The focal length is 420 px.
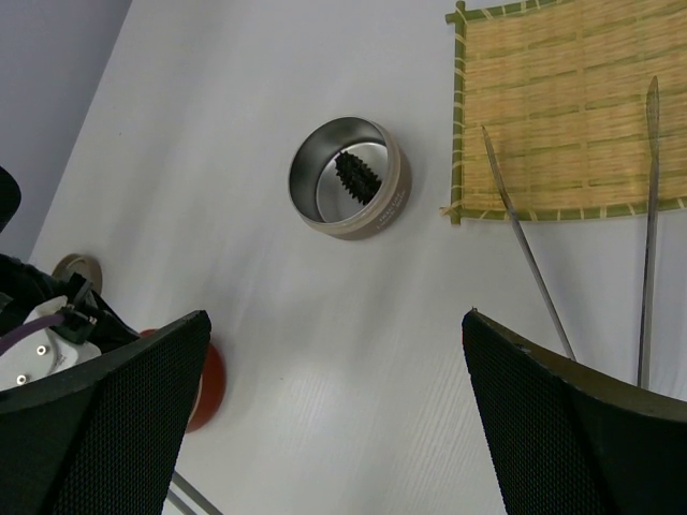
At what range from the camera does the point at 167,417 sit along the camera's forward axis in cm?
11.2

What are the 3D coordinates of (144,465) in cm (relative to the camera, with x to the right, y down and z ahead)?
(-4.7, 4.9, 9.9)

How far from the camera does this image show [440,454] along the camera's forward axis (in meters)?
0.347

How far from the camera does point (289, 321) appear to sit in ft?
1.467

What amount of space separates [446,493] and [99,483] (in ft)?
1.061

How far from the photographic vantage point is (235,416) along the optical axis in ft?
1.495

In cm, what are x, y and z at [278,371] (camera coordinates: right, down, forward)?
(-6.8, 11.6, 44.1)

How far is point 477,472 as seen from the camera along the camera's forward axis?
1.085ft

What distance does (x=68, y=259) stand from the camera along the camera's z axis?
659 millimetres

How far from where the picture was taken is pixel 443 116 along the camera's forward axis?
1.343ft

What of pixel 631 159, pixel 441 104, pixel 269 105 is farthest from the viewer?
pixel 269 105

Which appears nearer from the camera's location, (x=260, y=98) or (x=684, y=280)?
(x=684, y=280)

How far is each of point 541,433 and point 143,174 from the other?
0.663m

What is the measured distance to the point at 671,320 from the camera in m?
0.292

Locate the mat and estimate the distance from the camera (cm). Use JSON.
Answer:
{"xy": [558, 107], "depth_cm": 35.5}

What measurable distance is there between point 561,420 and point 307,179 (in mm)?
384

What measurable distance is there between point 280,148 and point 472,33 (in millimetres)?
240

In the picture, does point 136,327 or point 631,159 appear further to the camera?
point 136,327
